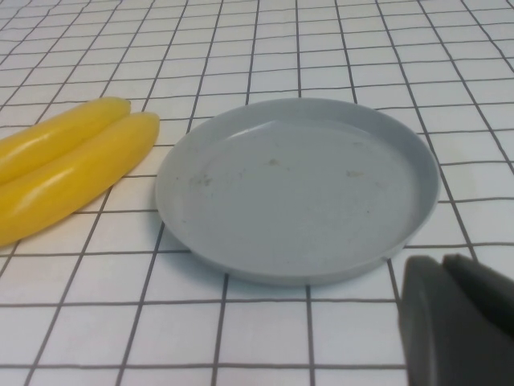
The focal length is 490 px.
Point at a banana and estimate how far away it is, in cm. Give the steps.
Position in the image: (56, 189)
Endpoints: (64, 155), (90, 200)
Apparent span = sqrt((90 - 64)^2 + (200 - 155)^2) = 52 px
Real span: about 3.8 cm
Distance from the camera = focal length * real span / apparent span = 490 * 3.8 / 52 = 35.8 cm
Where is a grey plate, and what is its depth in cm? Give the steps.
Position in the image: (303, 190)
Endpoints: (156, 191), (438, 191)
Apparent span = 438 - 156 = 282 px
Real span: about 18.8 cm
Distance from the camera = focal length * real span / apparent span = 490 * 18.8 / 282 = 32.7 cm
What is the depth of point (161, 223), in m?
0.341
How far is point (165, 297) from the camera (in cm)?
29.3
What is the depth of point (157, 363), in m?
0.260
